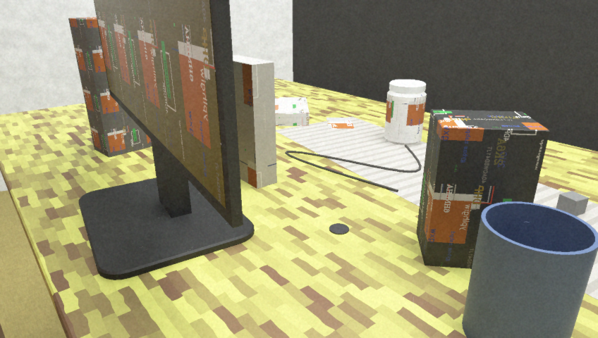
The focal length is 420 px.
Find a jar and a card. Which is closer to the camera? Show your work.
Jar: at (405, 112), depth ≈ 75.3 cm
Card: at (340, 123), depth ≈ 91.4 cm
Depths: 75.3 < 91.4
Answer: jar
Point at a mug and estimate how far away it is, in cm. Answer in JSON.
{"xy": [528, 275], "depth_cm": 28.2}
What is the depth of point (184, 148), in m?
0.351
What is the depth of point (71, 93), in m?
2.720
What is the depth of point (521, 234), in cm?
34.6
